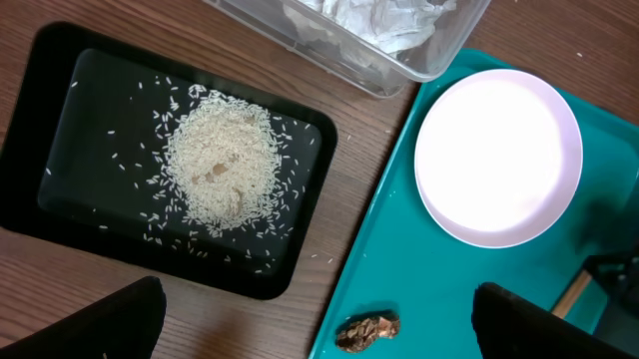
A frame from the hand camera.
Operator: please estimate depth for point (366, 162)
Answer in a sentence.
Robot: The distance between the lens and point (366, 162) is 13.6 inches.
Operator: Where along the depth axis is point (283, 326), counting from the camera? Answer in a sentence.
Robot: Looking through the camera, point (283, 326) is about 13.8 inches away.
Operator: what depth is point (401, 158) at
Answer in a sentence.
Robot: Point (401, 158) has a depth from the camera of 13.6 inches.
